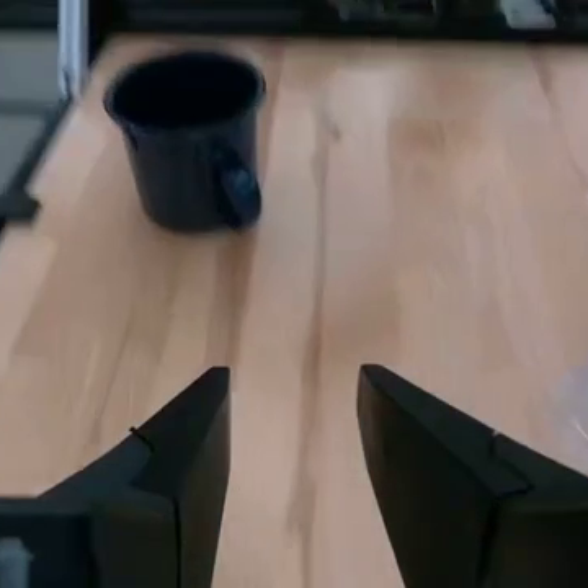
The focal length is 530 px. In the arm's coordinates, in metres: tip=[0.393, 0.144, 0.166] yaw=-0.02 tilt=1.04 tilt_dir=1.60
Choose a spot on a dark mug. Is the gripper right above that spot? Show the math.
Dark mug: at (183, 98)
Where the gripper would land: (291, 568)
Error right in the image ≈ -0.061 m
Error up in the image ≈ 0.282 m
Image right, in the arm's axes = (cos(yaw), sin(yaw)) = (cos(-0.02), sin(-0.02)) = (1.000, -0.020)
Image up, in the arm's axes = (-sin(yaw), cos(yaw)) = (0.020, 1.000)
Move = error right * image right + error up * image up = -0.061 * (1.000, -0.020) + 0.282 * (0.020, 1.000) = (-0.055, 0.283) m
New position = tip + move = (0.393, 0.144) + (-0.055, 0.283) = (0.338, 0.427) m
Distance to move = sqrt((-0.055)^2 + 0.283^2) = 0.288 m
Lined up (within 0.02 m)? 0.288 >= 0.02, so no
